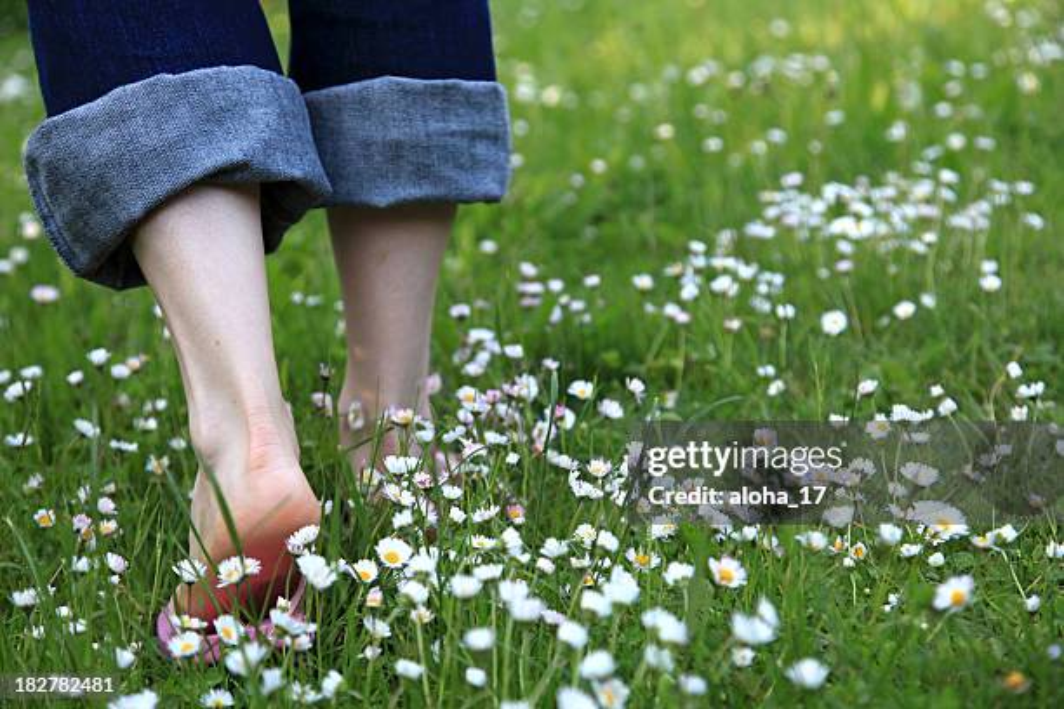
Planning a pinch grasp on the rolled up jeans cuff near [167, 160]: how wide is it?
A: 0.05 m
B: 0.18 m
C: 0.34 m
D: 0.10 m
B
